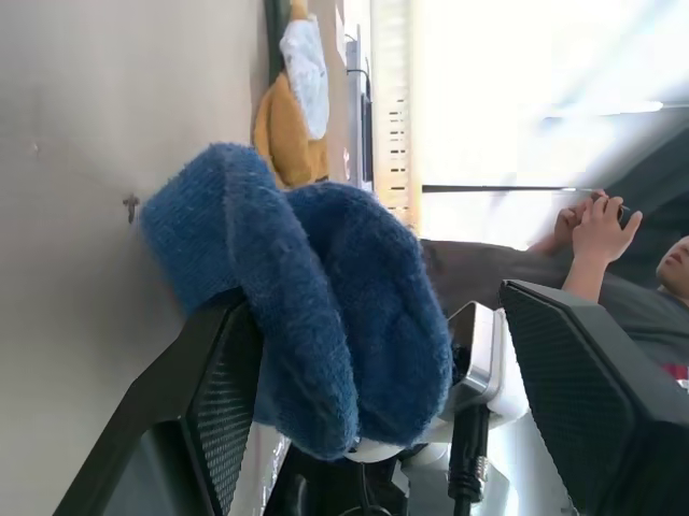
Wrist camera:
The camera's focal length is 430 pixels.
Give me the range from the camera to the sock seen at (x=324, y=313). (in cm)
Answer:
8.6 centimeters
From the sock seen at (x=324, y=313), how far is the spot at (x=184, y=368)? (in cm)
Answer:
2.9 centimeters
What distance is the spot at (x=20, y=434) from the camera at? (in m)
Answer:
0.083 meters
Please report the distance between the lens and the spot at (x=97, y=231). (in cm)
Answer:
10.4 centimeters
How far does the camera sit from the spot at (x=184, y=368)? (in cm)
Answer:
6.7 centimeters
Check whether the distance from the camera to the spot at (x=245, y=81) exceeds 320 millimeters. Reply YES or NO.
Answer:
NO
